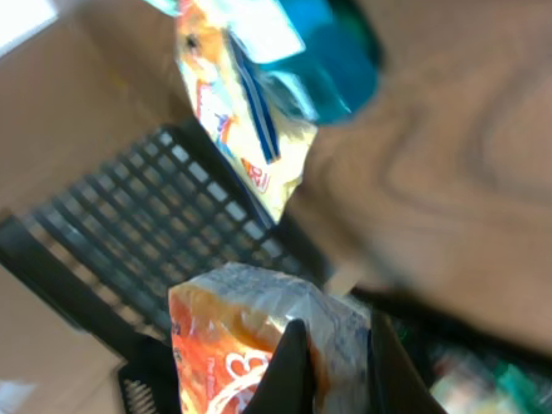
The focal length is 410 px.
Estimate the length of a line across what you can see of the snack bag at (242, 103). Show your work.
Physical size ≈ 17.0 cm
Opposite edges: (178, 7), (298, 185)
Size in the image = √((298 − 178)² + (185 − 7)²) = 215 px
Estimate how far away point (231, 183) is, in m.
0.56
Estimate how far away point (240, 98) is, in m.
0.24
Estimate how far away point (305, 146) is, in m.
0.28
